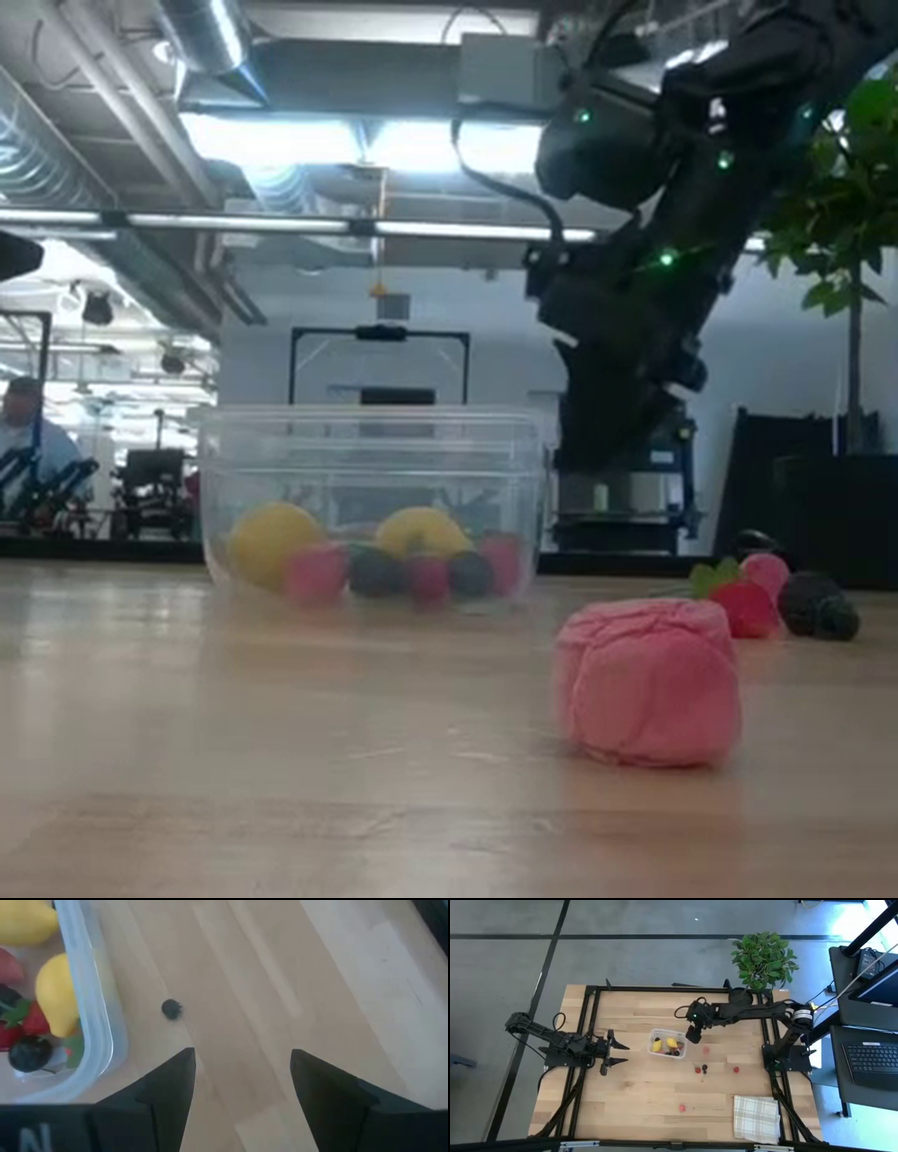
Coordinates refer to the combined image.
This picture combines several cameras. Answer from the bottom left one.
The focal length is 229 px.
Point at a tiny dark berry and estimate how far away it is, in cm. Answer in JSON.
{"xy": [172, 1009], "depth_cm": 18.3}
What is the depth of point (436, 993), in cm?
20.1
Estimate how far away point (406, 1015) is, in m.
0.196
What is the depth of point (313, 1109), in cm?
8.8
